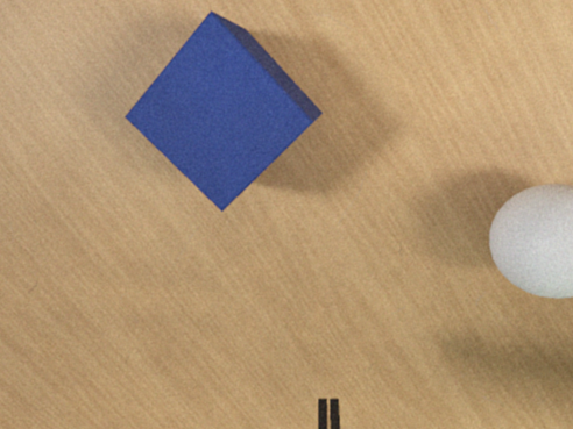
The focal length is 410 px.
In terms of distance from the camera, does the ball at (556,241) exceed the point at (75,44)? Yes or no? no
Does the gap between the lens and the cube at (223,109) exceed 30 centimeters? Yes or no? no
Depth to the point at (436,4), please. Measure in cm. 15.1 centimeters
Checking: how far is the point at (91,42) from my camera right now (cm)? 17.5 centimeters
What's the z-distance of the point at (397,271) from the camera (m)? 0.184 meters
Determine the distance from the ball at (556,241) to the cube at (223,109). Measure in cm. 11.6 centimeters
